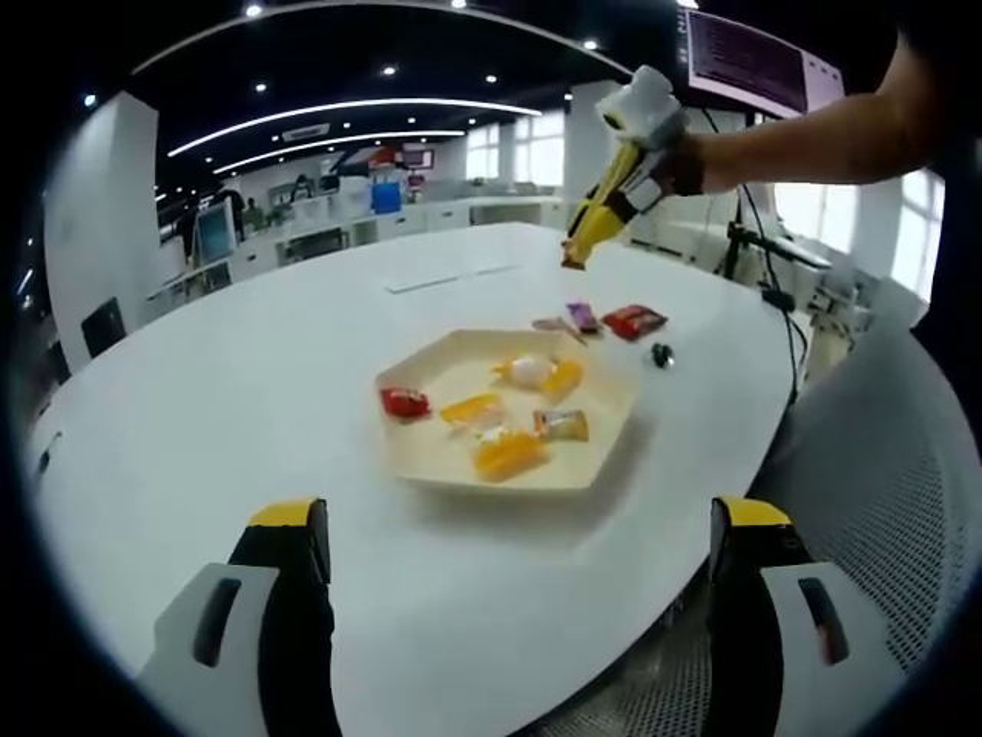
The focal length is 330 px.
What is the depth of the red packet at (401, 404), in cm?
28.2
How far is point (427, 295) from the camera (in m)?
0.538
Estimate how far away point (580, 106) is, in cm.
347.9
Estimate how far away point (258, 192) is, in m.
4.209
